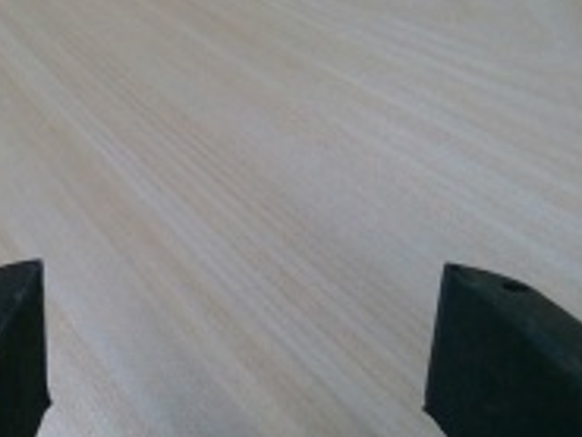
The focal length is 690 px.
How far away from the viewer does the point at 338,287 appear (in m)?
0.146

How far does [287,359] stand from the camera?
13.8 cm

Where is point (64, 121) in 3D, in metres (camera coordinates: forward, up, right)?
(0.193, 0.029, -0.066)

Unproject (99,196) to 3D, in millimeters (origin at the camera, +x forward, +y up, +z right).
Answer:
(173, 6, -50)

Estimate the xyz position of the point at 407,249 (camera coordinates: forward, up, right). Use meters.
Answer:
(0.149, -0.007, 0.024)

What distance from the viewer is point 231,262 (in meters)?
0.154

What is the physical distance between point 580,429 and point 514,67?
0.120m

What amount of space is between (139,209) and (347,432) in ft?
0.249

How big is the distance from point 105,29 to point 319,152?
3.63 inches

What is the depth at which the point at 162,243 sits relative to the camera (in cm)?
16.1

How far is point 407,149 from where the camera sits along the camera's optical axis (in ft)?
0.542

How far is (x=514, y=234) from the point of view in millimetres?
147

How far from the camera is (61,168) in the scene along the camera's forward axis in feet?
0.599

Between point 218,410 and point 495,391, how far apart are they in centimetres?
6.4

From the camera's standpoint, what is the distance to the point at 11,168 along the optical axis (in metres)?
0.186

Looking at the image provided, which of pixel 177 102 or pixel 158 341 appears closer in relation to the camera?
pixel 158 341

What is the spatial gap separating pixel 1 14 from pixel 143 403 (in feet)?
0.540

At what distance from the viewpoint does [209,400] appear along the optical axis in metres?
0.135

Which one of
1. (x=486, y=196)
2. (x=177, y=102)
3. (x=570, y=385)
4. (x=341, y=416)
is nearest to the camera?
(x=570, y=385)

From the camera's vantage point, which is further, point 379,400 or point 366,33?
point 366,33

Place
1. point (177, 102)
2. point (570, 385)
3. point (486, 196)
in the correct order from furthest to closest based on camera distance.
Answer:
point (177, 102), point (486, 196), point (570, 385)

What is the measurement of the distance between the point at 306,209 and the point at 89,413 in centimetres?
6.6

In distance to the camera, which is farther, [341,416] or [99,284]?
[99,284]
